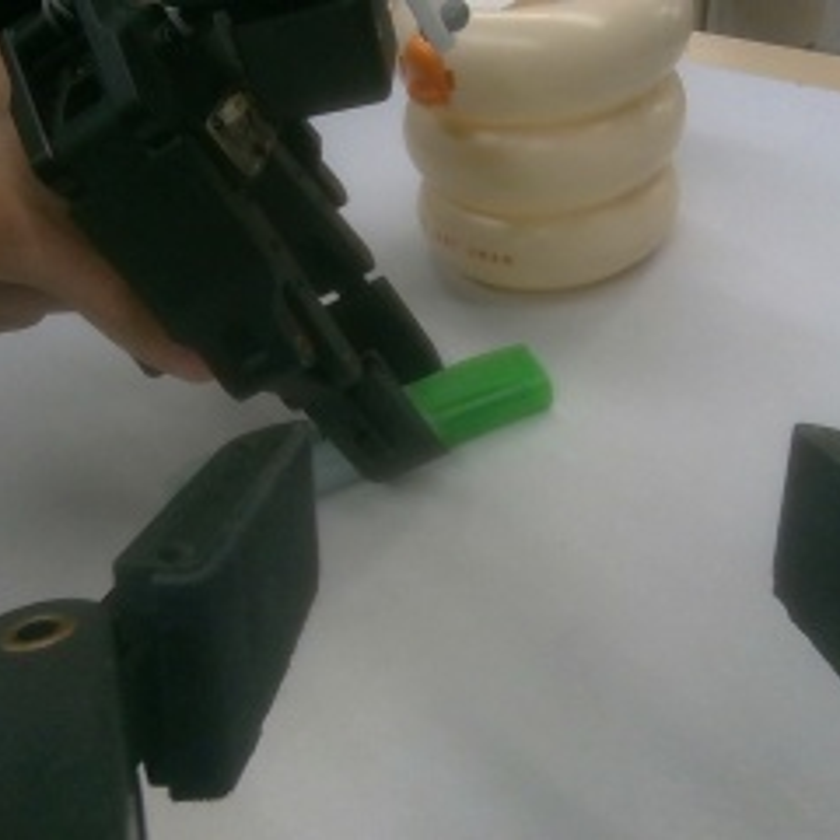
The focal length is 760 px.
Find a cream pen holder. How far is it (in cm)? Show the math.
Location: (544, 148)
Edge pixels: (407, 145), (677, 145)
Size in pixels = 677 - 407 = 270 px
Real size: about 9.3 cm
Depth = focal length * real size / size in pixels = 760 * 9.3 / 270 = 26.2 cm
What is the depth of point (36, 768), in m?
0.051
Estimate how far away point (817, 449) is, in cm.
9.0
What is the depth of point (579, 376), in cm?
25.6
